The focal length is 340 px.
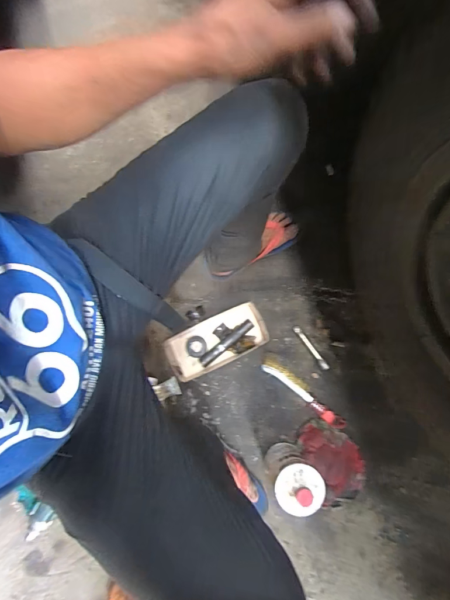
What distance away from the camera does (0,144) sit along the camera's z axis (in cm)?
34.4

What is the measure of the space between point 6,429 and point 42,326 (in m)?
0.113

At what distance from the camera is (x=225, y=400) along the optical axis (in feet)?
2.636

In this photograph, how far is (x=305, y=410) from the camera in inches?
31.21

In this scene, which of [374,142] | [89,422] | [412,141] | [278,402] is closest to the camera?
[89,422]

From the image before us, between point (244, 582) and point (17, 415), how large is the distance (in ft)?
0.857

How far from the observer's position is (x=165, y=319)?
1.794ft

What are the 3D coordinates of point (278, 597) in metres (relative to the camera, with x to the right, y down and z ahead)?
(0.051, 0.285, 0.322)

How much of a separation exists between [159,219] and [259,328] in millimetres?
463

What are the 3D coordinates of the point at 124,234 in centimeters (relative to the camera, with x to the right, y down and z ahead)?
(-12.8, -8.4, 43.0)

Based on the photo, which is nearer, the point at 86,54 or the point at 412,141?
the point at 86,54

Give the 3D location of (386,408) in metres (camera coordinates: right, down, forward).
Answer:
(0.386, 0.260, 0.805)

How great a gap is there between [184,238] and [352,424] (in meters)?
0.638

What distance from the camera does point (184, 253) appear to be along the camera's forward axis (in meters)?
0.455

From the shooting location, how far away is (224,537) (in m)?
0.340

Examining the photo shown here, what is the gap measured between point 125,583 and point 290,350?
55.9cm

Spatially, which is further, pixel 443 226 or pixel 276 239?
pixel 276 239

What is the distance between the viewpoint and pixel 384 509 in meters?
0.764

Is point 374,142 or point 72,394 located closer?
point 72,394

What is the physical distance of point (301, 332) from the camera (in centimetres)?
81.8

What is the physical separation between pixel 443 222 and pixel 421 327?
19.4 cm

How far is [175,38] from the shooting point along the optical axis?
0.266 m

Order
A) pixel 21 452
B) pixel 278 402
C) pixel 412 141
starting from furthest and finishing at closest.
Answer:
pixel 278 402 > pixel 412 141 > pixel 21 452
